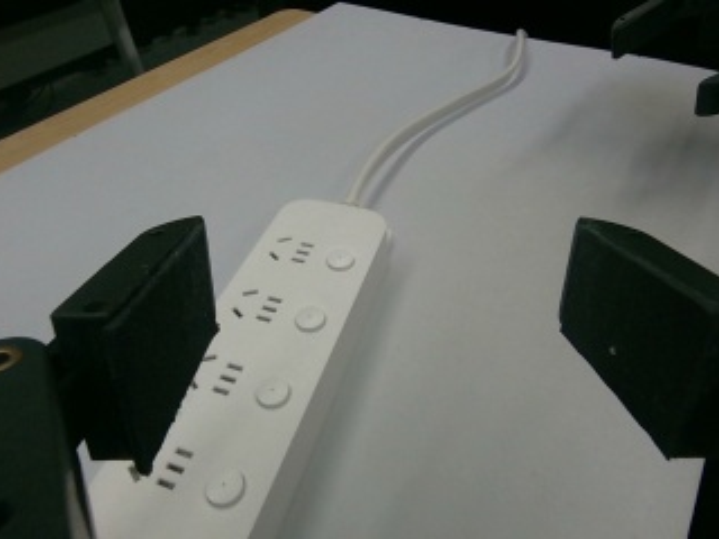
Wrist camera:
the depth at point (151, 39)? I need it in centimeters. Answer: 191.2
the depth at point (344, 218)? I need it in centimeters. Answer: 29.1
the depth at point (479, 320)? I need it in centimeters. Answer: 27.2
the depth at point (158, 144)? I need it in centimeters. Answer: 42.8
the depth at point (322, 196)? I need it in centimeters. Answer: 35.9
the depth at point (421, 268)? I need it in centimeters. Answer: 30.2
